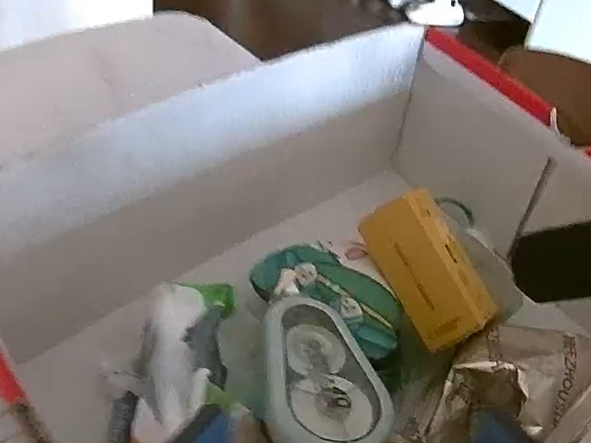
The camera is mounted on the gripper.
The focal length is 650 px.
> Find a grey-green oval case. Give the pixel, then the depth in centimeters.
(327, 380), 25.8 centimeters
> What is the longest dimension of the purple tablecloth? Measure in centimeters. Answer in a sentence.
No purple tablecloth in view, so I can't say.
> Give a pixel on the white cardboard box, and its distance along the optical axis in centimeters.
(189, 172), 29.7 centimeters
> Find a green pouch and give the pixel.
(336, 284)
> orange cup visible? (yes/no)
no
